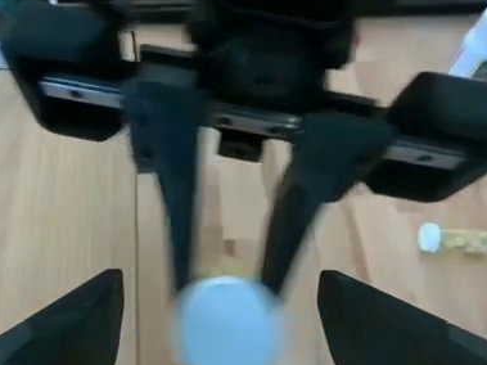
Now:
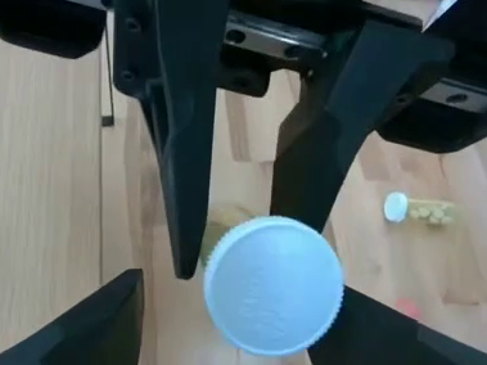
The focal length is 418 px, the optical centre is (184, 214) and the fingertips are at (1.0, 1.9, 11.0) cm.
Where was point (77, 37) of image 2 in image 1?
[104, 126]
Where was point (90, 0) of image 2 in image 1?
[110, 103]
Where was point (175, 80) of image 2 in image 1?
[169, 167]
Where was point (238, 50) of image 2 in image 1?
[230, 130]
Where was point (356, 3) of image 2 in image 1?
[320, 93]
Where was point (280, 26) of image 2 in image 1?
[262, 111]
